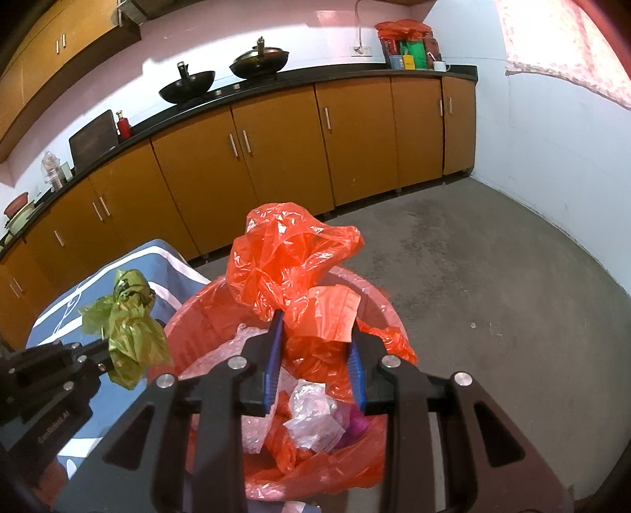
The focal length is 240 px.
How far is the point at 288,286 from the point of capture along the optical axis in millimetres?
119

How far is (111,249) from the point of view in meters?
0.934

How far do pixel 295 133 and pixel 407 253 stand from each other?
2.395 ft

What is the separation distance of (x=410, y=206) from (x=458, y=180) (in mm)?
590

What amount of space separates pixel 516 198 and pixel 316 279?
5.646ft

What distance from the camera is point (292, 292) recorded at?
4.63 inches

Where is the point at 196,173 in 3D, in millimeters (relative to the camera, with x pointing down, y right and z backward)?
(-368, -517, -935)

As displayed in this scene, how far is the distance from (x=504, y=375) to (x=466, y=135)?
1458 mm

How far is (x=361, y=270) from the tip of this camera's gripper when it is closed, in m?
0.883

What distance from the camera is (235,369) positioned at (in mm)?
72

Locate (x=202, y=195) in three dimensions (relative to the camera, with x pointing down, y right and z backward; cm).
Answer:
(-28.4, -51.0, -99.8)

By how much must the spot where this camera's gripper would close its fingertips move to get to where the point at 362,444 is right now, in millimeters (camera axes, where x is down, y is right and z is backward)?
(101, 34, -8)

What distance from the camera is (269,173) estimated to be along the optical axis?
105.3 cm

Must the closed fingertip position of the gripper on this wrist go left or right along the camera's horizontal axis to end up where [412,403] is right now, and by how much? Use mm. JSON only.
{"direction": "right", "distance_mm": 27}

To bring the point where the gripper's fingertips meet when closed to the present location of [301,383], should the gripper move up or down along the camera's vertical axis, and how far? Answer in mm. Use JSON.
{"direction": "down", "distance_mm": 97}

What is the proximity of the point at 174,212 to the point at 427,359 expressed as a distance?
1180 millimetres

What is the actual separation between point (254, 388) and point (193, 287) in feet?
1.497

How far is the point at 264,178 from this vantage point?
1.060 m

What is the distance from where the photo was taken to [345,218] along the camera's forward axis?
51.13 inches

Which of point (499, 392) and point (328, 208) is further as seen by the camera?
point (328, 208)

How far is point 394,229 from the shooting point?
115.5 centimetres

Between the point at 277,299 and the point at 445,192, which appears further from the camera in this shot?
the point at 445,192

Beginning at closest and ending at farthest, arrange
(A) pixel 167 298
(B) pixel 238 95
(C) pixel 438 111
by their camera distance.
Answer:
1. (A) pixel 167 298
2. (B) pixel 238 95
3. (C) pixel 438 111

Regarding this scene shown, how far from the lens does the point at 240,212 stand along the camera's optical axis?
111.4cm

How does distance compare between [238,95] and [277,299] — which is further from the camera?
[238,95]

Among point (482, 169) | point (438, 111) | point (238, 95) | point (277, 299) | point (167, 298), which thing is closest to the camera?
point (277, 299)

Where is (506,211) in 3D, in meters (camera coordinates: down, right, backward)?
(-0.273, 1.153, -1.096)
